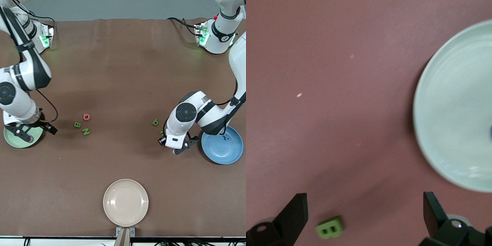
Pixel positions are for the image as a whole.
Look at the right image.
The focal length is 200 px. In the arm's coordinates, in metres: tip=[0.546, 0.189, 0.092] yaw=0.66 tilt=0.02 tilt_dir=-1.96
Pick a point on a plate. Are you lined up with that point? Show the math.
Plate: pixel (443, 91)
Spot straight below the gripper: (370, 159)
Gap right in the image ≈ 0.092 m
Gap up in the image ≈ 0.086 m
Image right, in the arm's axes = (cos(yaw), sin(yaw)) = (cos(0.66), sin(0.66)) = (0.790, 0.613)
Image up, in the arm's axes = (-sin(yaw), cos(yaw)) = (-0.613, 0.790)
Move = gap right × image right + gap up × image up = 0.092 × (0.790, 0.613) + 0.086 × (-0.613, 0.790) = (0.020, 0.124) m
New position = tip + move = (0.546, 0.189) + (0.020, 0.124) = (0.566, 0.313) m
Length of the move = √(0.020² + 0.124²) = 0.126 m
Lined up (within 0.02 m)? 0.126 ≥ 0.02, so no
